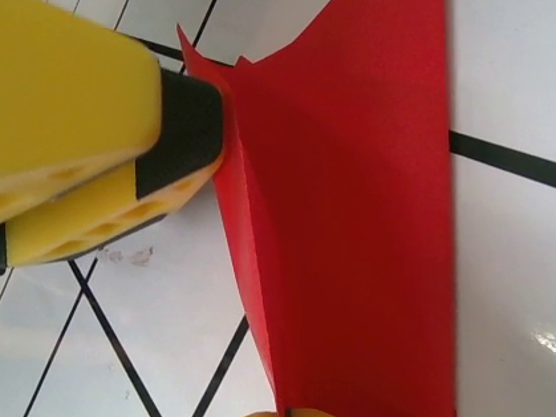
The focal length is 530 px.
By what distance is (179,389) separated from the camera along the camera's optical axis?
144mm

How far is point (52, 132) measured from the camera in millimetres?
72

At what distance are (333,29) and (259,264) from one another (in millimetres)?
62

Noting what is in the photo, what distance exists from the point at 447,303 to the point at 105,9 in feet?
0.926

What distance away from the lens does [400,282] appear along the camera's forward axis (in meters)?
0.100

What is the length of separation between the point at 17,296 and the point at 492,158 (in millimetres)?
257

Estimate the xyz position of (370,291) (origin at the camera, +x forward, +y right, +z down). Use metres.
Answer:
(0.104, 0.019, 0.017)

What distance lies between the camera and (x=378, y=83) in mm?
119

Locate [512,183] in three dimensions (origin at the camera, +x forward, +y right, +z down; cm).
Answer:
(9.2, 4.1, -0.4)

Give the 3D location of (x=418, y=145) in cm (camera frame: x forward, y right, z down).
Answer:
(10.7, 2.8, -1.3)

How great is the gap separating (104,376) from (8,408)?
9.4 cm

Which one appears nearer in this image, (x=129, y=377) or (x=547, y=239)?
(x=547, y=239)

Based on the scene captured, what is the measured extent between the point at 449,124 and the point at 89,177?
0.226 ft

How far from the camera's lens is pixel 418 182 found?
0.342 feet

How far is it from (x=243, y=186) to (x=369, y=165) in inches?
1.13

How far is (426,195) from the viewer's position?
10.2cm

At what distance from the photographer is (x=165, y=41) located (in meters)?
0.226

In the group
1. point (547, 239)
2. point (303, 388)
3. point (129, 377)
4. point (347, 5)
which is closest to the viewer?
point (547, 239)

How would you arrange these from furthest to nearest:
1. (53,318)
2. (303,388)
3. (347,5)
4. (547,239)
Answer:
(53,318) > (347,5) > (303,388) > (547,239)

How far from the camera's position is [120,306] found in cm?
18.5

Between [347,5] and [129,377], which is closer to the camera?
[347,5]

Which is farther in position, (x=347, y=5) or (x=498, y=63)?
(x=347, y=5)

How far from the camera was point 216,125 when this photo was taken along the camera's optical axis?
105 mm
